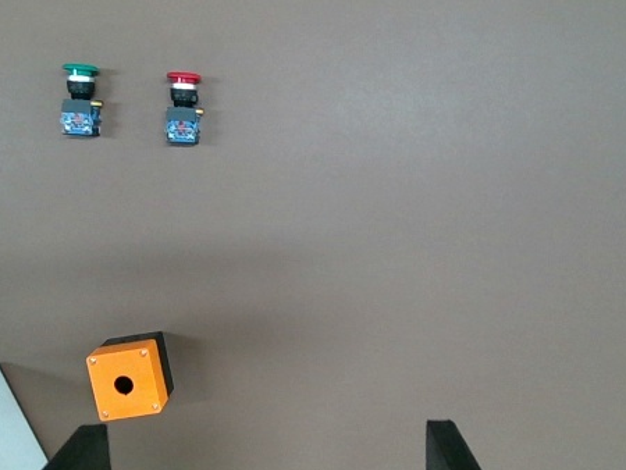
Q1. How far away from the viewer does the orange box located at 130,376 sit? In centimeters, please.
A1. 59.9

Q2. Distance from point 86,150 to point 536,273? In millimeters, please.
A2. 556

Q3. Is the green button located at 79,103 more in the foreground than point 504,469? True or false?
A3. true

